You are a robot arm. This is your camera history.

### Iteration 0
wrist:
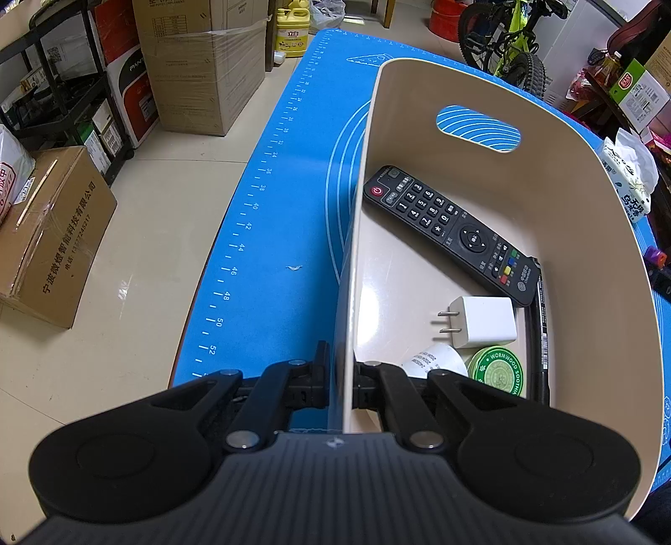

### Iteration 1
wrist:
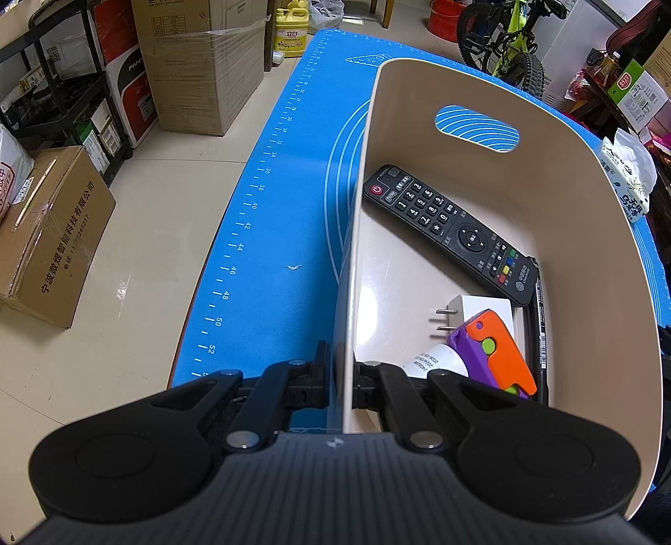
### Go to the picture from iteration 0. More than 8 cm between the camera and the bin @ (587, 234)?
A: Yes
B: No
A

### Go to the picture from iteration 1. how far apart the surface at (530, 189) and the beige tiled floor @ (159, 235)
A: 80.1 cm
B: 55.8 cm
A

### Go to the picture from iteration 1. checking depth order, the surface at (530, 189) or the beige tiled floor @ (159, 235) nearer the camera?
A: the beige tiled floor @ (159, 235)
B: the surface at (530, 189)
B

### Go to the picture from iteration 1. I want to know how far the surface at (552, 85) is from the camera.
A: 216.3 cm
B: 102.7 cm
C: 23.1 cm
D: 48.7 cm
B

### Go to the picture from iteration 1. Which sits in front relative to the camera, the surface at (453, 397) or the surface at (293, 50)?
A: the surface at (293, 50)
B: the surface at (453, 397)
B

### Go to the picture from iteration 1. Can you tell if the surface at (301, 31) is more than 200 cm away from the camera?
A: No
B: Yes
A

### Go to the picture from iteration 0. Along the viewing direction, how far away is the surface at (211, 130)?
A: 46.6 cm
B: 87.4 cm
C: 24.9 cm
B

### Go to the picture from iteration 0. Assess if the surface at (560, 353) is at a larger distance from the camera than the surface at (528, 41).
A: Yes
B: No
B

